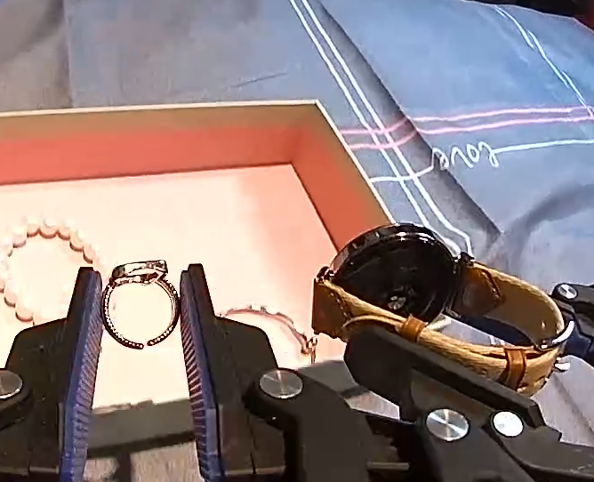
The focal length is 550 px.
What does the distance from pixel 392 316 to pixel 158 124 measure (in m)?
0.175

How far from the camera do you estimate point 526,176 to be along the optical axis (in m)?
0.384

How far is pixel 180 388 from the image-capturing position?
0.230 m

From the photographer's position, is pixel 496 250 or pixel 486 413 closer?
pixel 486 413

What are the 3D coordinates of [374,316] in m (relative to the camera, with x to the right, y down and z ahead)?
(0.021, 0.020, 0.144)

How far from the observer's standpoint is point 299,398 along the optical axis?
0.271 ft

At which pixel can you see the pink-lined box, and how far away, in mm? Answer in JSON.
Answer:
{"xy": [137, 116], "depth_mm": 256}

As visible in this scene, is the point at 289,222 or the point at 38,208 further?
the point at 289,222

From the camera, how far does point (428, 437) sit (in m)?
0.078

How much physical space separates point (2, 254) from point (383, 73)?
0.317 metres

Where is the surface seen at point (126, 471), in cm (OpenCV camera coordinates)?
(-6.0, 9.3, 19.4)

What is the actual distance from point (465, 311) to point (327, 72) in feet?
0.941

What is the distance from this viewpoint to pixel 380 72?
0.419 m

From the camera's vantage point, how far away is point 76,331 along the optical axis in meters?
0.093

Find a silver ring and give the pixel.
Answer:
[139,314]

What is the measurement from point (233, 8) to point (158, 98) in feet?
0.448

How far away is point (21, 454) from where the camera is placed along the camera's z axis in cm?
6.6

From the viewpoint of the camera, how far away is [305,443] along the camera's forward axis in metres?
0.074

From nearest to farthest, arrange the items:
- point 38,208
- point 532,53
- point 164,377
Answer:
1. point 164,377
2. point 38,208
3. point 532,53
